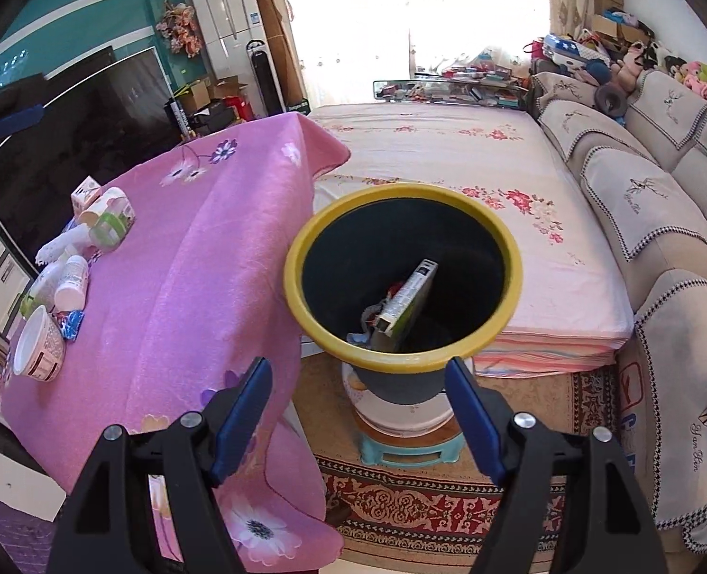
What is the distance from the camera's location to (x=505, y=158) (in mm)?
1249

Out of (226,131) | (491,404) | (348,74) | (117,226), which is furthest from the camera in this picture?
(348,74)

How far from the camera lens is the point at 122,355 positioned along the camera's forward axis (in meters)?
0.194

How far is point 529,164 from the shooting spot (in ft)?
3.901

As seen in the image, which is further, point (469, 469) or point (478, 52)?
point (478, 52)

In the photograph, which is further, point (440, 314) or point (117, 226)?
point (440, 314)

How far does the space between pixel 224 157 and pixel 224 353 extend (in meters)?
0.357

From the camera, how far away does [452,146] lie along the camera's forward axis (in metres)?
1.371

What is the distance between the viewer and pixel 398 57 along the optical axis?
2.013 m

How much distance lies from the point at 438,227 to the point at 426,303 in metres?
0.137

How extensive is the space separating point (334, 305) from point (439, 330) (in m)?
0.194

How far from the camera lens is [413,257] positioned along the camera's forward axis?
0.402 m

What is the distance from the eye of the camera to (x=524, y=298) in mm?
736

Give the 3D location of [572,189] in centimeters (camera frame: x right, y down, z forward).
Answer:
(103.3, -46.4, 103.1)

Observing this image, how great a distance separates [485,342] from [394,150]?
1436mm

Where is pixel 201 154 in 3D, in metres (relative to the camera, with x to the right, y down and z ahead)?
(-0.270, -0.234, 0.426)

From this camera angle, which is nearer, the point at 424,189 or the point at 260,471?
the point at 260,471

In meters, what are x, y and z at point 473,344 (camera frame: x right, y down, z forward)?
(0.091, 0.044, 0.205)

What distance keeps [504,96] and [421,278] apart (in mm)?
2311

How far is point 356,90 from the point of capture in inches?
90.46

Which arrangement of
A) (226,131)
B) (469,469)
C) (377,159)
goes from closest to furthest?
1. (226,131)
2. (469,469)
3. (377,159)

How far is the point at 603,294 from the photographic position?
0.680 m

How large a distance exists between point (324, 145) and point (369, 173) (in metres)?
0.843
